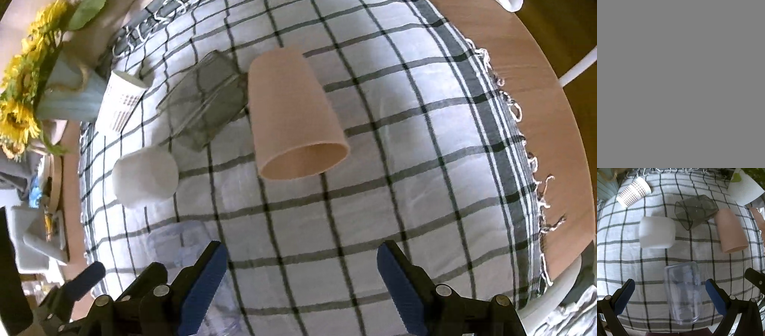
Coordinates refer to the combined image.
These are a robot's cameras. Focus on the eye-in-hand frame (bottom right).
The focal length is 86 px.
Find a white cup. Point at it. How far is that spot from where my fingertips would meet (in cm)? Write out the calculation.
Where the fingertips would meet: at (669, 277), depth ≈ 13.1 cm
White cup: at (657, 233), depth ≈ 14.5 cm
Forward = object depth - fingertip depth = 14.5 - 13.1 = 1.4 cm
Right of the fingertips ≈ -2.2 cm
Down from the fingertips ≈ -7.3 cm
Straight-line distance = √(forward² + right² + down²) = √(1.4² + (-2.2)² + (-7.3)²) = 7.8 cm
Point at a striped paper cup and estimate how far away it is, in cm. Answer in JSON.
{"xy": [633, 193], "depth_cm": 17.7}
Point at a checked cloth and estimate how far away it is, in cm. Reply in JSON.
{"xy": [615, 258], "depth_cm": 19.8}
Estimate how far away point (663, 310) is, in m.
0.180
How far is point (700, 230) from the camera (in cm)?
20.7
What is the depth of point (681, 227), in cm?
20.8
